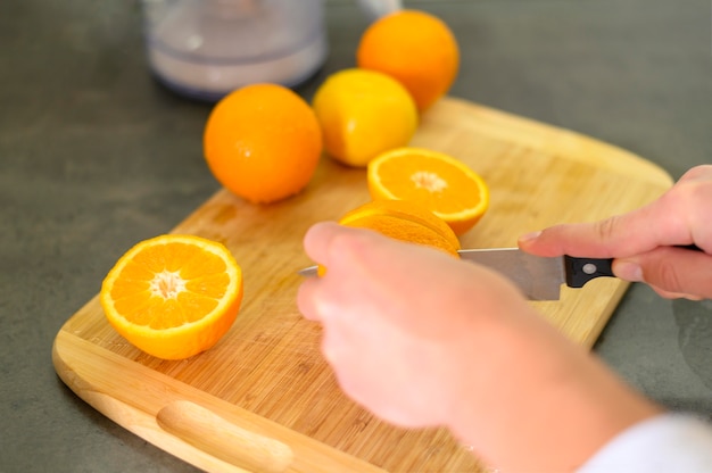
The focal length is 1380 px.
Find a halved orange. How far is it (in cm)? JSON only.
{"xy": [173, 295], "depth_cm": 80.3}
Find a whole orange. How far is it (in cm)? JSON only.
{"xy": [263, 142], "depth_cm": 90.8}
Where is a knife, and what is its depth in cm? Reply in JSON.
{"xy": [532, 271], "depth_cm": 82.3}
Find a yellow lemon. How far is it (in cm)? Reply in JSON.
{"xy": [364, 115], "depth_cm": 96.4}
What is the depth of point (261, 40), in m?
1.069
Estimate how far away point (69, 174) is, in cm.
100.4
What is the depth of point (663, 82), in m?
1.159
